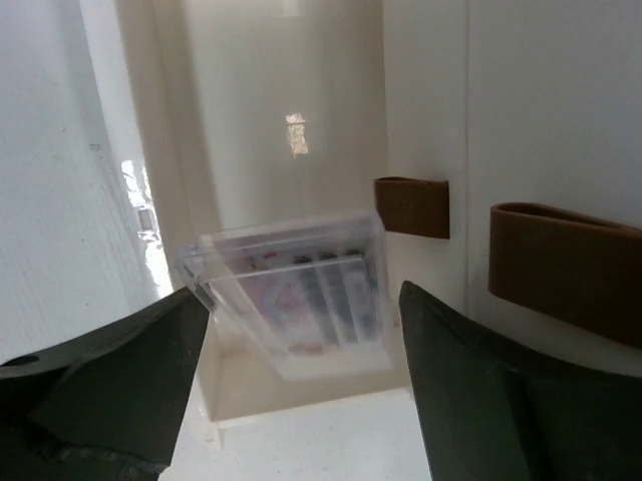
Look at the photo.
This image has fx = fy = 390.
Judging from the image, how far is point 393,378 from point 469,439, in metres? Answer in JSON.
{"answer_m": 0.153}
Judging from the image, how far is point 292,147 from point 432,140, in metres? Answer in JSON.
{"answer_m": 0.131}
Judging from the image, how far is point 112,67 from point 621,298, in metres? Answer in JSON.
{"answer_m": 0.187}
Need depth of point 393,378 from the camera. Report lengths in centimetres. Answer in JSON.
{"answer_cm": 23.0}
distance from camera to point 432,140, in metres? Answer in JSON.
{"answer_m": 0.138}
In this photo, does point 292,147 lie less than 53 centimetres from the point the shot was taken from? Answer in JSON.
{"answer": true}
